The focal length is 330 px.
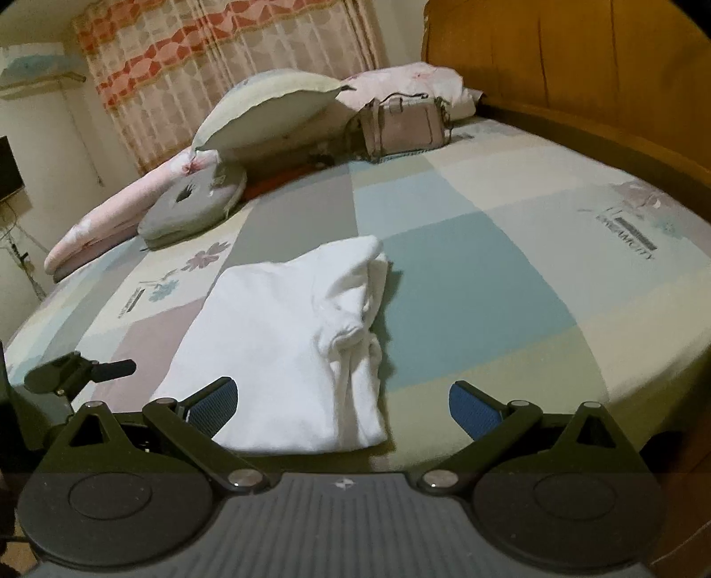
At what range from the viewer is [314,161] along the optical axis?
80.3 cm

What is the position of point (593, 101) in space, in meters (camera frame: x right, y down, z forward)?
(0.478, -0.394, 0.413)

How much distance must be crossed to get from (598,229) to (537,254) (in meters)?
0.103

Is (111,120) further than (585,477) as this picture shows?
Yes

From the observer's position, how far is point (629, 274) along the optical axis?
0.765ft

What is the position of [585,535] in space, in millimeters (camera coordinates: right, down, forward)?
(39, 37, 33)

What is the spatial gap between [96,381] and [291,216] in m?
0.450

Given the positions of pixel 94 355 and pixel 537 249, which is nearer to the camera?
pixel 537 249

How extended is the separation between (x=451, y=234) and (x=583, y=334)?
0.683 ft

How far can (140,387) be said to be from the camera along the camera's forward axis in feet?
1.069

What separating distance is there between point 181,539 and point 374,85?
3.467ft

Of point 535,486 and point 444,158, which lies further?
point 444,158

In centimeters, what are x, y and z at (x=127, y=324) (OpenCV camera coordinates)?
(-37.2, 3.2, 47.9)

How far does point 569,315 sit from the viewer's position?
9.15 inches

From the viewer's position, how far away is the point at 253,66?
196.2 cm

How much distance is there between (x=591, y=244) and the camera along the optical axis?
11.14 inches

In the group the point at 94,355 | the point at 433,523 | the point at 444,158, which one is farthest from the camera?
the point at 444,158

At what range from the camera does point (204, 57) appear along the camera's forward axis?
185.6 centimetres

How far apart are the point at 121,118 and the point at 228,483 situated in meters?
3.202

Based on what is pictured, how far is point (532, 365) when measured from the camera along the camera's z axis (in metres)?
0.215

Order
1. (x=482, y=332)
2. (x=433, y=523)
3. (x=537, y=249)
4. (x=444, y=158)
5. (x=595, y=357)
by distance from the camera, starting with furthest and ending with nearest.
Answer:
(x=444, y=158)
(x=537, y=249)
(x=482, y=332)
(x=595, y=357)
(x=433, y=523)

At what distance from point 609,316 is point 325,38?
103.10 inches

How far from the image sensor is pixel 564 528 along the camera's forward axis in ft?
0.115
